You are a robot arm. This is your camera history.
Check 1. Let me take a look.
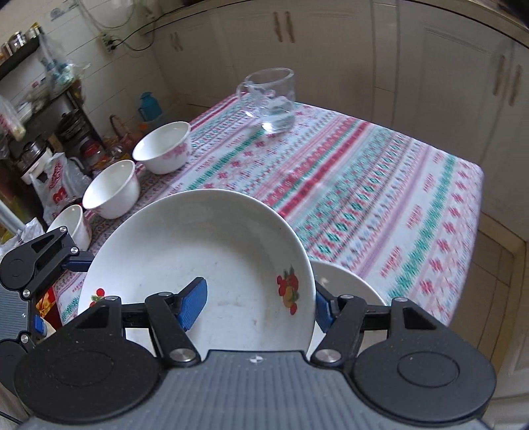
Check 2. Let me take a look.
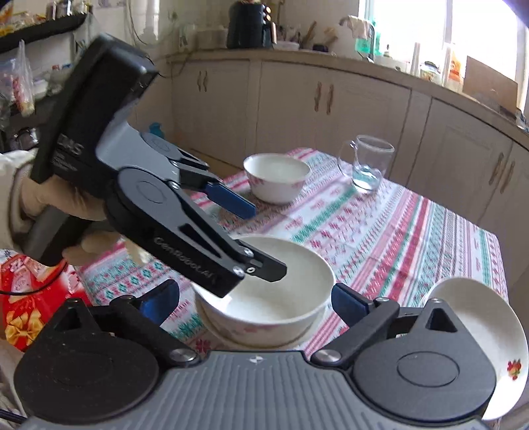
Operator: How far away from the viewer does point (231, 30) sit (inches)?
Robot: 41.6 inches
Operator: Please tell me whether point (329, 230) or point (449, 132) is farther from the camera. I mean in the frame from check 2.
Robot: point (449, 132)
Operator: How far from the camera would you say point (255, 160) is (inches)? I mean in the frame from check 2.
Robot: 16.5 inches
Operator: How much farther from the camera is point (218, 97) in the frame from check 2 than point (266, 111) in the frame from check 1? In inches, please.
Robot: 38.2 inches
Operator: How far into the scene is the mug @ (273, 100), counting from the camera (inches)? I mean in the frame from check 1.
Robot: 13.9 inches
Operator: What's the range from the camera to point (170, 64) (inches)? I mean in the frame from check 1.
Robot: 55.0 inches
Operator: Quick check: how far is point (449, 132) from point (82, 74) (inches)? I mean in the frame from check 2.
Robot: 41.0 inches
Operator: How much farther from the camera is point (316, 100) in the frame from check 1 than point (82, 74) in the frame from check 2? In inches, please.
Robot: 34.7 inches
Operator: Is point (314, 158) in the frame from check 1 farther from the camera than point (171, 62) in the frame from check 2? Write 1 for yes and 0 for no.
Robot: 0
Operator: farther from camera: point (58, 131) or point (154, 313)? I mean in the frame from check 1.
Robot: point (58, 131)
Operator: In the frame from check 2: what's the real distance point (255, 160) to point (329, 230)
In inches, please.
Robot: 6.9 inches
